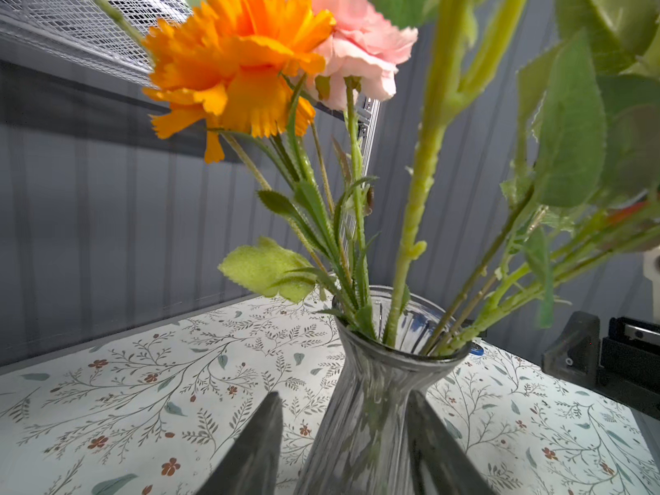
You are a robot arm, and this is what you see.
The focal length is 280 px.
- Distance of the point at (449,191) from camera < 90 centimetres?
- Yes.
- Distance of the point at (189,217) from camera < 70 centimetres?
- Yes.
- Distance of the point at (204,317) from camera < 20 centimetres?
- No.
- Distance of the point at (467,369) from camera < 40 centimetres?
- No.
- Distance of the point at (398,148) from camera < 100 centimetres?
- Yes.
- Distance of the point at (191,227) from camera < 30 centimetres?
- No.
